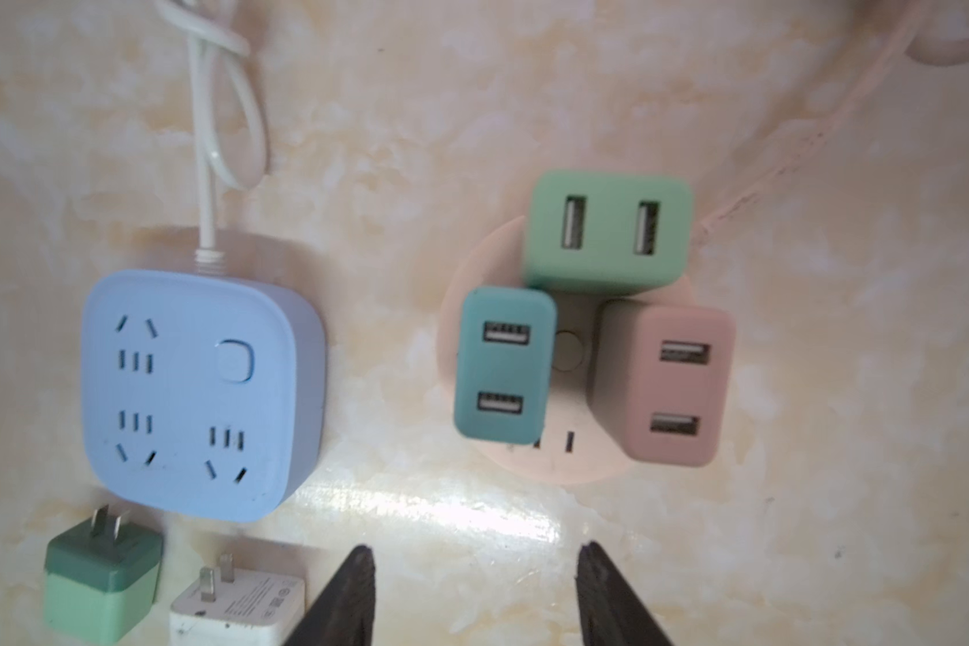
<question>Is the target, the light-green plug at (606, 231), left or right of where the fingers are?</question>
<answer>Right</answer>
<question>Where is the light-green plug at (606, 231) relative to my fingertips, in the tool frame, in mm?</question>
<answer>Right by 35 mm, up by 68 mm and forward by 37 mm</answer>
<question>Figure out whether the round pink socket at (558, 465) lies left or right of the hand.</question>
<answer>Right</answer>
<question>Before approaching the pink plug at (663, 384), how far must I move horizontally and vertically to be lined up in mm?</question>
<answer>Right by 51 mm and up by 34 mm</answer>
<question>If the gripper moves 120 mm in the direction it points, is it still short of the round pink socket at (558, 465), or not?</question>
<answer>No</answer>
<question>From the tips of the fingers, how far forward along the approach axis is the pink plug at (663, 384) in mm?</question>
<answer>24 mm</answer>
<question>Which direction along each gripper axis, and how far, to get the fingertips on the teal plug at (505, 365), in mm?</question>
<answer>Right by 10 mm, up by 37 mm and forward by 30 mm</answer>
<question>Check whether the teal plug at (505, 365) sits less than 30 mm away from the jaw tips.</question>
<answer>No</answer>
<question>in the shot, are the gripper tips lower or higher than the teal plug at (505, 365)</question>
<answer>Lower</answer>
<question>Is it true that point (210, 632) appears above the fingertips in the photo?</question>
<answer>No</answer>
